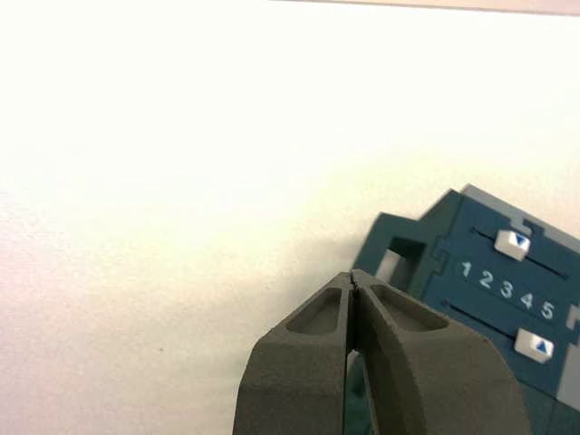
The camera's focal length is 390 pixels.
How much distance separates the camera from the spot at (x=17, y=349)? Estimated at 30.4 cm.
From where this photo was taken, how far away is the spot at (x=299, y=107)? 38.4 cm.
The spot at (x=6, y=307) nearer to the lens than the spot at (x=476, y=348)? Nope.
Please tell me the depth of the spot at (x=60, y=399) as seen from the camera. 29.3 cm, roughly.
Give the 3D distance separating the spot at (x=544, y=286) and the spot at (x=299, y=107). ~26.1 cm
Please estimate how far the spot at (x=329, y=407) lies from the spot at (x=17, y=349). Somewhere around 31.9 cm.
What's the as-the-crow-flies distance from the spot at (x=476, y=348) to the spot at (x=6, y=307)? Roughly 34.8 cm in a straight line.
